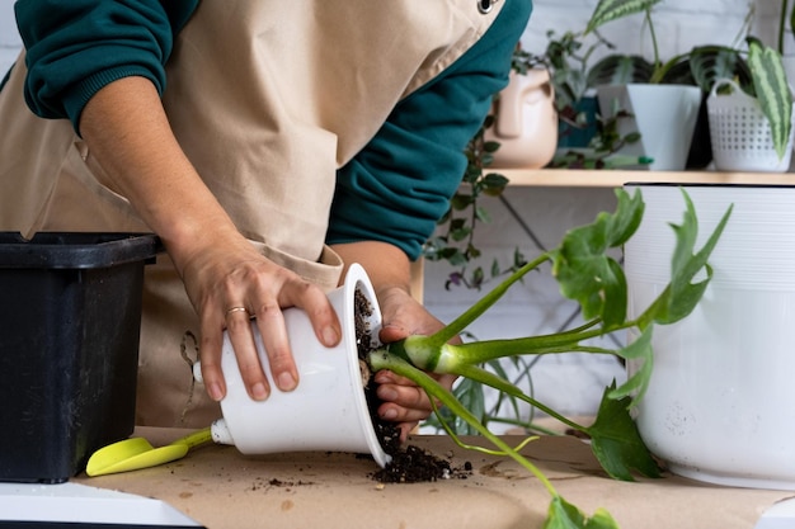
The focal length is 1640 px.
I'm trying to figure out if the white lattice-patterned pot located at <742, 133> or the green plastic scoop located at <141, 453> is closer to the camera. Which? The green plastic scoop.
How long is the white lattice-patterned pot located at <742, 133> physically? 15 centimetres.
